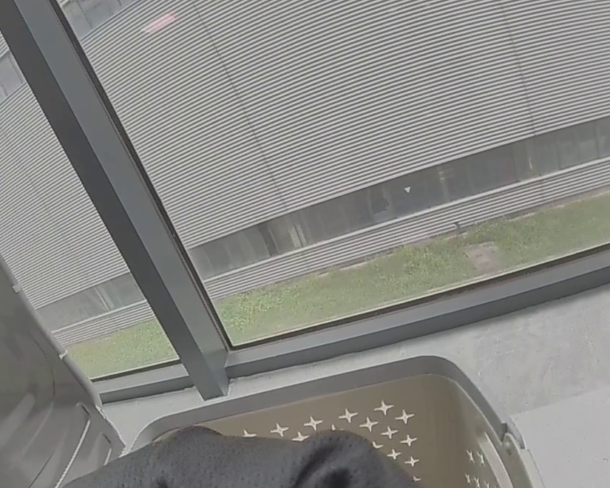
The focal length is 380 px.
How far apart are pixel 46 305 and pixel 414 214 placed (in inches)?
41.58

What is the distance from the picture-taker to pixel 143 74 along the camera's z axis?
2.570ft

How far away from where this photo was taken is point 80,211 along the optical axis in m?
0.856

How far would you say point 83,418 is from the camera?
580 mm

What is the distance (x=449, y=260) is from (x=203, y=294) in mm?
632

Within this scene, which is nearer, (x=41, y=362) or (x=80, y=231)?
(x=41, y=362)

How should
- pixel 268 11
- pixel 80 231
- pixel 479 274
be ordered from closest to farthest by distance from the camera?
pixel 268 11 < pixel 80 231 < pixel 479 274

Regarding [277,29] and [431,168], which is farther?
[431,168]

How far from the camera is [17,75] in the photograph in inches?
27.87

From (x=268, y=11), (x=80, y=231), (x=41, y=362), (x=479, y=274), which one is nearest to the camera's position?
(x=41, y=362)

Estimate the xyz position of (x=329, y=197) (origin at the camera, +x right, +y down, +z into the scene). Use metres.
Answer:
(0.057, -0.106, 0.908)

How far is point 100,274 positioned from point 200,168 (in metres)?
0.401

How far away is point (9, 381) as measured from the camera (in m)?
0.453

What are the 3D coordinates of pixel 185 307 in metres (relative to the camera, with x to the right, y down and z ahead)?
(-0.279, 0.149, 0.874)

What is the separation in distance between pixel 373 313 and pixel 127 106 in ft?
2.588

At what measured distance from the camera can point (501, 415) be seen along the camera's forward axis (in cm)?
28.2

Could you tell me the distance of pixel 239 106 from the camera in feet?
2.691

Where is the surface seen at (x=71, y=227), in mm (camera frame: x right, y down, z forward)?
(-594, -62, 876)

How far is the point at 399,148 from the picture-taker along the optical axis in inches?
34.01

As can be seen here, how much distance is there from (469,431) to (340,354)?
2.058 ft

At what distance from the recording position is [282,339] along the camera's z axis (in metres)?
1.026

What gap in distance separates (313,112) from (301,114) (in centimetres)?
2.5

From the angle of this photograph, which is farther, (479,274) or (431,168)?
(479,274)
